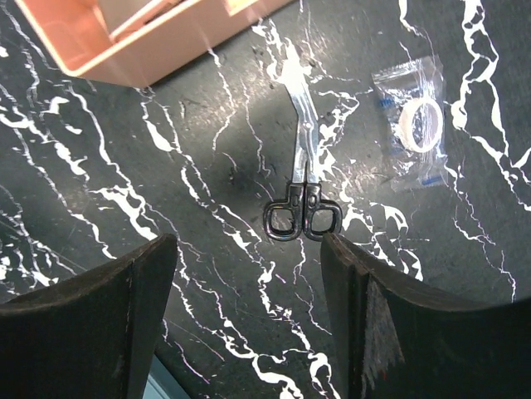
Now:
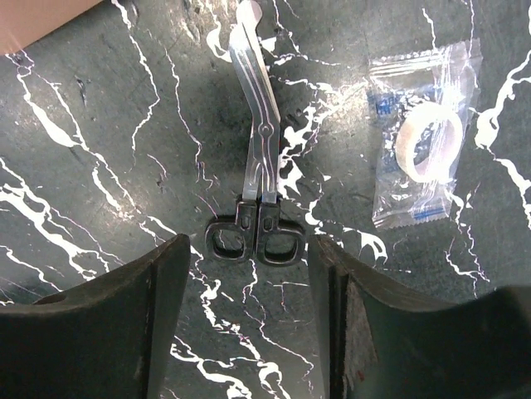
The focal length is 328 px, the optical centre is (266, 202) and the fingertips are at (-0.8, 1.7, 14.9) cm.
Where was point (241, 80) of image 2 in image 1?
[291, 93]
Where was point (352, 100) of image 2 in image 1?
[364, 102]
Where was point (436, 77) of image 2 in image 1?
[416, 79]
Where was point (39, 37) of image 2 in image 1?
[161, 77]
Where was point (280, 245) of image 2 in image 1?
[323, 219]
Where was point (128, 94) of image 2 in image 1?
[213, 110]
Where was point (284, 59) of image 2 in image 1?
[317, 79]
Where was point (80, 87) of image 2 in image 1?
[181, 107]
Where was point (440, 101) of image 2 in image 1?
[422, 95]
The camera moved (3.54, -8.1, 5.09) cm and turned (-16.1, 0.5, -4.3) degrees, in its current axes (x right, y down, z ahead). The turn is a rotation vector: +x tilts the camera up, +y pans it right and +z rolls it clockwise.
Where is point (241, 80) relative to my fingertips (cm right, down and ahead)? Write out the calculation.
Same point in image 1: (291, 93)
Lens distortion: small
Corrected for the turn = (291, 93) rotated by (16.1, -0.5, 4.3) degrees = (305, -20)
Parallax in y = -20 - 80 = -100 px
Pixels from centre = -20 - 202 = -222 px
Depth = (focal length * move down - pixels from centre * move ahead) / parallax = (328 * (-8.1) - (-222) * 5.09) / (-100) = (-2656.8 - (-1129.98)) / (-100) = -1526.82 / (-100) = 15.3 cm
Right of the camera = (x - centre x) * depth / focal length = (241 - 266) * 15.3 / 328 = -1.2 cm
Down from the camera = (y - centre y) * depth / focal length = (80 - 202) * 15.3 / 328 = -5.7 cm
From the fingertips = (right, down, depth) - fingertips = (-1.2, -5.7, 15.3) - (-0.8, 1.7, 14.9) = (-0.4, -7.4, 0.4) cm
Would closing now pinch that exact spot? no
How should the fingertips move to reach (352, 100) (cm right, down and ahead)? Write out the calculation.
Same point in image 1: (364, 102)
Lens distortion: small
Corrected for the turn = (364, 102) rotated by (16.1, -0.5, 4.3) degrees = (386, -2)
Parallax in y = -2 - 100 = -102 px
Pixels from centre = -2 - 202 = -204 px
Depth = (focal length * move down - pixels from centre * move ahead) / parallax = (328 * (-8.1) - (-204) * 5.09) / (-102) = (-2656.8 - (-1038.36)) / (-102) = -1618.44 / (-102) = 15.9 cm
Right of the camera = (x - centre x) * depth / focal length = (352 - 266) * 15.9 / 328 = 4.2 cm
Down from the camera = (y - centre y) * depth / focal length = (100 - 202) * 15.9 / 328 = -4.9 cm
From the fingertips = (right, down, depth) - fingertips = (4.2, -4.9, 15.9) - (-0.8, 1.7, 14.9) = (5.0, -6.6, 1.0) cm
Would closing now pinch that exact spot? no
